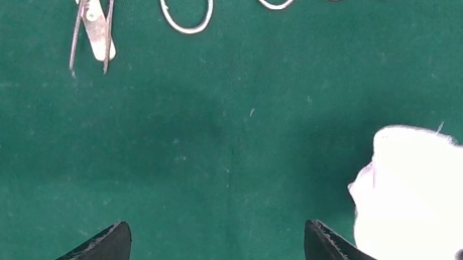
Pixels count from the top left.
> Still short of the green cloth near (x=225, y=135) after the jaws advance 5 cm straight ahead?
yes
